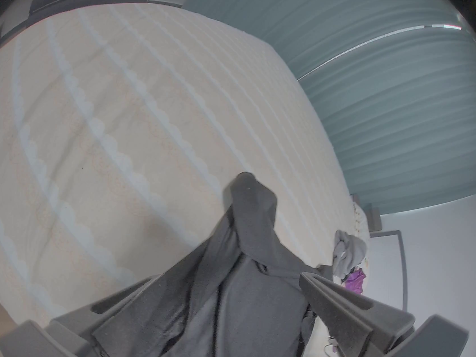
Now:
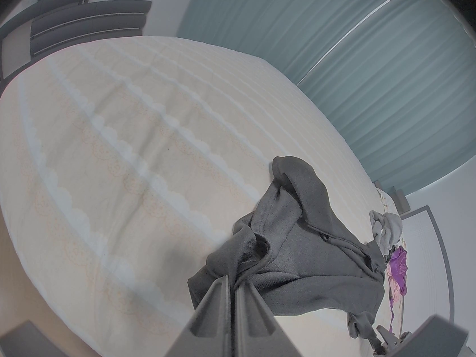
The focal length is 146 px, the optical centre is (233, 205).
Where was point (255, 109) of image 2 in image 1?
[222, 105]
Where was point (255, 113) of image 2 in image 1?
[220, 110]
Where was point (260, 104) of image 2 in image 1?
[233, 98]
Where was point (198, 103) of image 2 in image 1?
[141, 98]
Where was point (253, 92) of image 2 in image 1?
[231, 82]
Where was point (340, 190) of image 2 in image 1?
[306, 210]
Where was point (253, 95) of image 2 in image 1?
[229, 86]
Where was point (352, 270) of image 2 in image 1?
[294, 299]
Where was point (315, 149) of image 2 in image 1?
[290, 160]
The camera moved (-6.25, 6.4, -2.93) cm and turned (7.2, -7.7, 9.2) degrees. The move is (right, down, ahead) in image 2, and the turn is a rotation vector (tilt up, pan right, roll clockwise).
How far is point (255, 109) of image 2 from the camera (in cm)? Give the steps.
In image 1: (222, 105)
Lens distortion: too large to triangulate
Estimated depth: about 28.8 cm
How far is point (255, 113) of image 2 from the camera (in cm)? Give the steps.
In image 1: (220, 110)
Lens distortion: too large to triangulate
Estimated depth: about 28.2 cm
